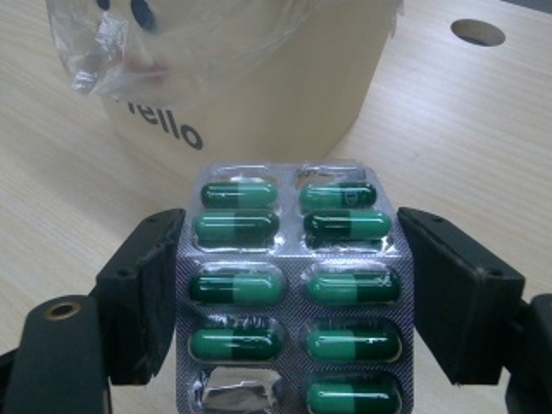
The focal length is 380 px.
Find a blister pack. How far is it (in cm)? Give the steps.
Position in the image: (294, 261)
Endpoints: (176, 287), (413, 287)
Size in pixels = 413 − 176 = 237 px
Real size ≈ 5.0 cm
Distance from the camera = focal length × real size / size in pixels = 380 × 5.0 / 237 = 8.0 cm
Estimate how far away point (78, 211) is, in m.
0.217
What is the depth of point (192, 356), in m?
0.077
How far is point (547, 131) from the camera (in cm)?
27.0
